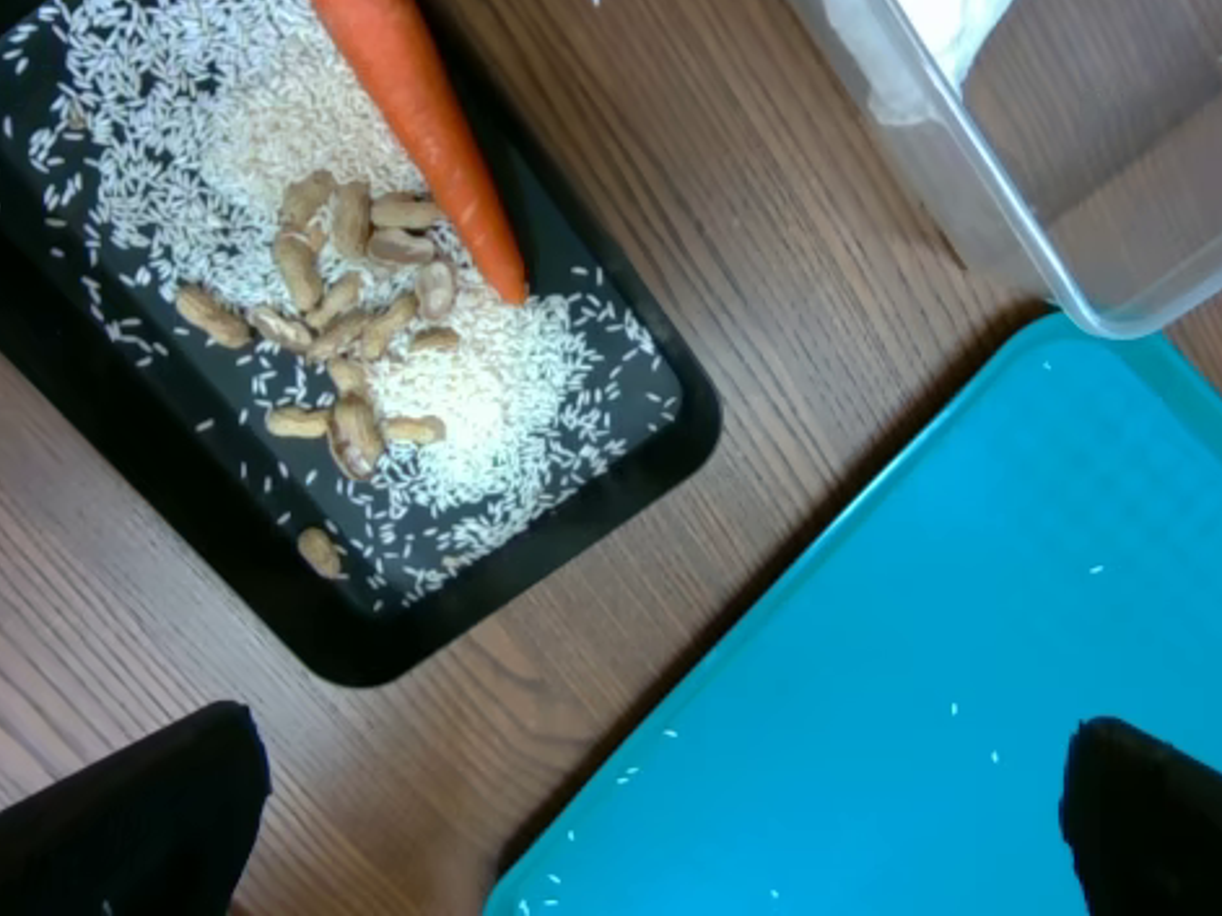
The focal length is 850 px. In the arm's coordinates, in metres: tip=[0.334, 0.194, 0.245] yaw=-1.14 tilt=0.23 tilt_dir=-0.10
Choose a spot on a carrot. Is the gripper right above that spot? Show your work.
Carrot: pixel (447, 164)
Going straight down, the gripper lands at: (593, 372)
Gap right in the image ≈ -0.050 m
Gap up in the image ≈ 0.077 m
Image right, in the arm's axes = (cos(yaw), sin(yaw)) = (cos(-1.14), sin(-1.14)) = (0.418, -0.909)
Image up, in the arm's axes = (-sin(yaw), cos(yaw)) = (0.909, 0.418)
Move = gap right × image right + gap up × image up = -0.050 × (0.418, -0.909) + 0.077 × (0.909, 0.418) = (0.049, 0.078) m
New position = tip + move = (0.334, 0.194) + (0.049, 0.078) = (0.383, 0.272) m
Length of the move = √(0.049² + 0.078²) = 0.092 m
Lined up (within 0.02 m)? 0.092 ≥ 0.02, so no
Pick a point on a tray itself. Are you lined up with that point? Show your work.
Tray itself: pixel (1088, 564)
Going straight down, the gripper lands at: (593, 372)
Gap right in the image ≈ 0.223 m
Gap up in the image ≈ -0.090 m
Image right, in the arm's axes = (cos(yaw), sin(yaw)) = (cos(-1.14), sin(-1.14)) = (0.418, -0.909)
Image up, in the arm's axes = (-sin(yaw), cos(yaw)) = (0.909, 0.418)
Move = gap right × image right + gap up × image up = 0.223 × (0.418, -0.909) + (-0.090) × (0.909, 0.418) = (0.011, -0.240) m
New position = tip + move = (0.334, 0.194) + (0.011, -0.240) = (0.345, -0.046) m
Length of the move = √(0.011² + (-0.240)²) = 0.240 m
Lined up (within 0.02 m)? 0.240 ≥ 0.02, so no
